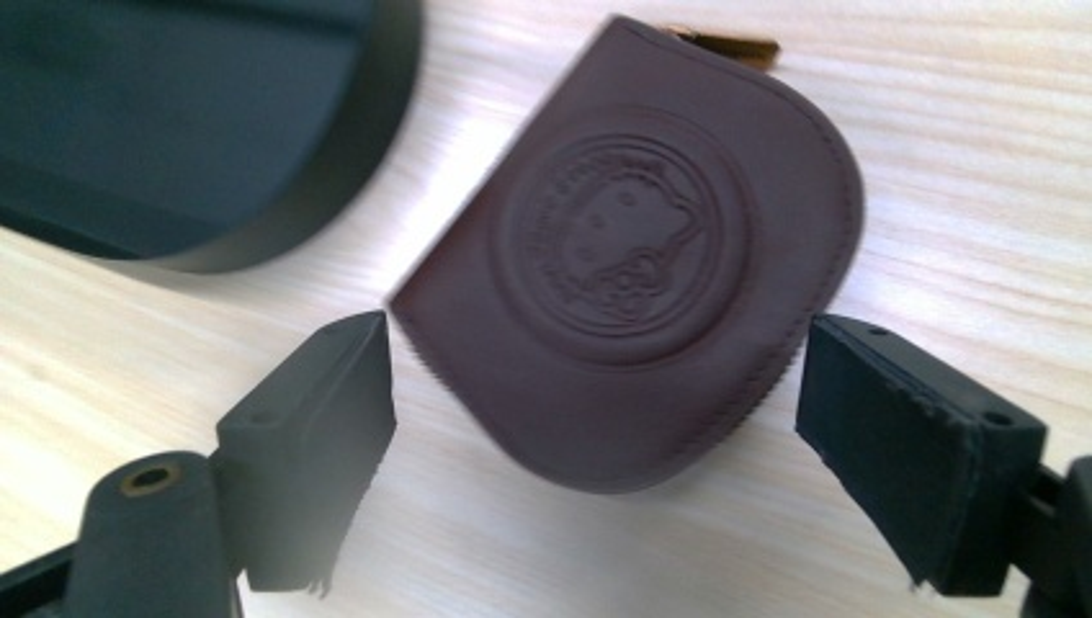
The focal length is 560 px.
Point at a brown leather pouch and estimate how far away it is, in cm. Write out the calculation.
Pixel: (609, 302)
Edges: (503, 445), (782, 85)
Span in the image = √((782 − 503)² + (445 − 85)²) = 455 px
Physical span ≈ 10.5 cm
Distance from the camera = focal length × physical span ÷ span in the image = 560 × 10.5 ÷ 455 = 12.9 cm
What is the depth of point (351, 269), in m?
0.176
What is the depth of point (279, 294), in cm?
18.1
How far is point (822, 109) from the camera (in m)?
0.148
